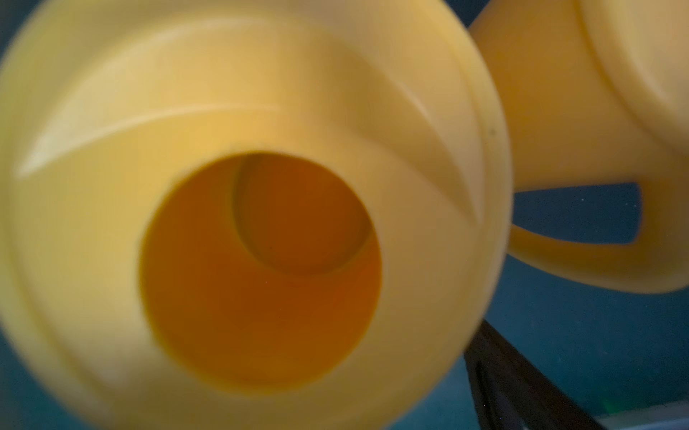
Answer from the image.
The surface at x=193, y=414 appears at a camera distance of 0.06 meters.
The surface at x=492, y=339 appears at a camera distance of 0.08 meters.
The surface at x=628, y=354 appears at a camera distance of 0.19 meters.
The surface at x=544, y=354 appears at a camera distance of 0.18 meters.
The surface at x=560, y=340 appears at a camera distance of 0.18 meters.
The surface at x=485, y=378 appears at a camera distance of 0.08 meters.
